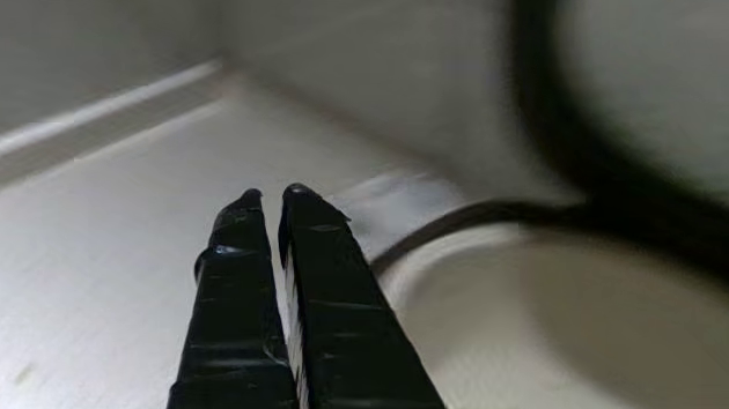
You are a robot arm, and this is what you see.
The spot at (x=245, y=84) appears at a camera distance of 849 millimeters.
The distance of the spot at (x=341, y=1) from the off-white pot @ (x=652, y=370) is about 458 millimeters.
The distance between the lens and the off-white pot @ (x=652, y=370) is 472 millimeters.
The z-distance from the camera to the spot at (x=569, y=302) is 474 millimeters.
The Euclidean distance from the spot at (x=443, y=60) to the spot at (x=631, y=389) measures 362 millimeters.
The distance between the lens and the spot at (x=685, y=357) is 454 millimeters.
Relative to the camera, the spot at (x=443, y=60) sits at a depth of 733 millimeters.
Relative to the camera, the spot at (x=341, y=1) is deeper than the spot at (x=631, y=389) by 277 millimeters.
